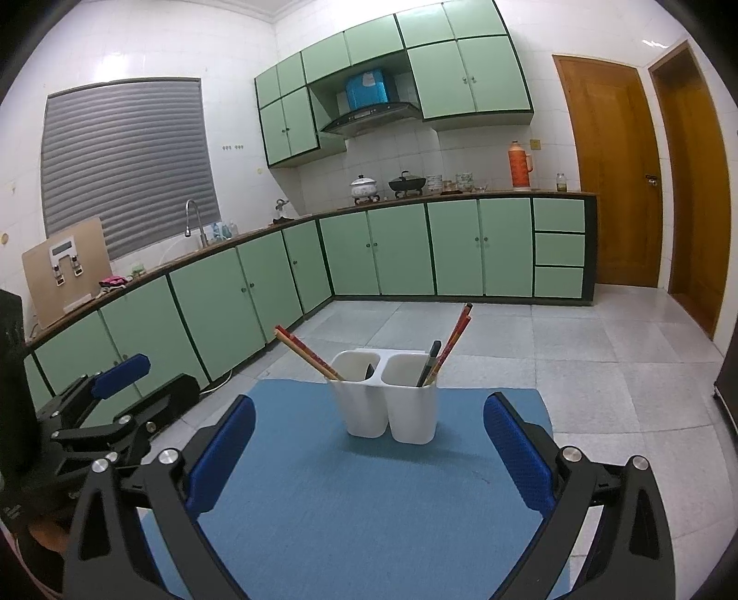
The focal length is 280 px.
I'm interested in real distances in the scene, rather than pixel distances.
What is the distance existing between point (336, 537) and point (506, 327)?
1601 mm

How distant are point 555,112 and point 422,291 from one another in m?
1.935

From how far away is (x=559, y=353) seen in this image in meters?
1.240

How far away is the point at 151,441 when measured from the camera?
1.077 meters

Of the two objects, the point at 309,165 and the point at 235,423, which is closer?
the point at 235,423

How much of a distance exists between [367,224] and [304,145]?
38.10 inches

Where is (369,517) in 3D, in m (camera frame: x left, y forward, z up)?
(0.000, 0.284, -0.250)

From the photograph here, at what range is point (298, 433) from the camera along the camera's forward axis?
44.3cm

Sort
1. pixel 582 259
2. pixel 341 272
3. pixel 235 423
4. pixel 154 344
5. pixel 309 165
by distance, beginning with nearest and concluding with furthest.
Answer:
pixel 235 423 < pixel 154 344 < pixel 582 259 < pixel 341 272 < pixel 309 165

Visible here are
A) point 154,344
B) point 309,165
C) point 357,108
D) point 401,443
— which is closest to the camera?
point 401,443

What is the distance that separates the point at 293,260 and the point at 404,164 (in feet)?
4.257

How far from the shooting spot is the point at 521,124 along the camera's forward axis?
5.391 feet

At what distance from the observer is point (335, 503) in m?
0.309

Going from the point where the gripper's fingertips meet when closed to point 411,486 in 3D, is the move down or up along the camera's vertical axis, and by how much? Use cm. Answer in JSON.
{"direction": "down", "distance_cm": 18.7}

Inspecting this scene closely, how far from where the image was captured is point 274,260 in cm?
189.2

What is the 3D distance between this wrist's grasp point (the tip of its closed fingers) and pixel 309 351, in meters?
0.241

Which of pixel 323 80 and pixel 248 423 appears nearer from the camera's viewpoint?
pixel 248 423

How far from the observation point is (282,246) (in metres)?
1.959

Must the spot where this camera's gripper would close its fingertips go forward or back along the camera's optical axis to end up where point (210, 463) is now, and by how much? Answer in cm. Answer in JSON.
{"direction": "back", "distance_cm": 5.7}

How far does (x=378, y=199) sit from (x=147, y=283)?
1916 mm

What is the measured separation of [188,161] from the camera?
1643 mm

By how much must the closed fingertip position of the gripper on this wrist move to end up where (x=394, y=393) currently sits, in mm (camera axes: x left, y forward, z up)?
(-30, 213, -61)

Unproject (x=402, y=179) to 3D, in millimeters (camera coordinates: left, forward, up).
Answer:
(-257, 1998, 1038)

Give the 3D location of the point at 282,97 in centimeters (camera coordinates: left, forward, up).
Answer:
(79.8, 196.0, 200.0)

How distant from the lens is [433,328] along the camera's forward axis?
177.2 centimetres

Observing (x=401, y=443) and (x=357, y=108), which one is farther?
(x=357, y=108)

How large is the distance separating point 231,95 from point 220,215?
124.7 cm
